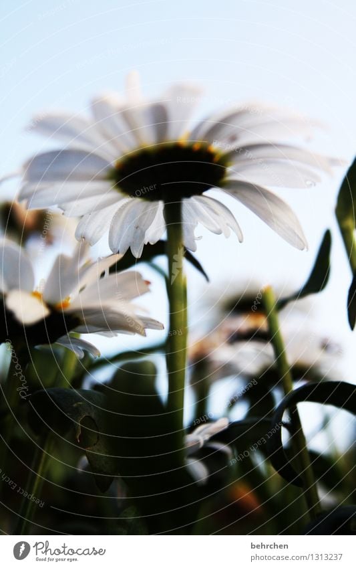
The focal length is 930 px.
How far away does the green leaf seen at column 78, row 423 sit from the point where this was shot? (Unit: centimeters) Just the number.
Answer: 19.6
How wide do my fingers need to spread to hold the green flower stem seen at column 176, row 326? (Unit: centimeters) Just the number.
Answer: 0.4
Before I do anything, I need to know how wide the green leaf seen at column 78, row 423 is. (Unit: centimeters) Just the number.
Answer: 1.2
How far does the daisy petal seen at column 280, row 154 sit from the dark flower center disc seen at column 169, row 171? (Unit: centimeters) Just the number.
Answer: 2.6
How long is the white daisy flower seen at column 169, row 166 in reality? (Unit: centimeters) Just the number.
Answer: 7.1
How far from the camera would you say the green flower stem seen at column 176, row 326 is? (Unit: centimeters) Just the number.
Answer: 20.4
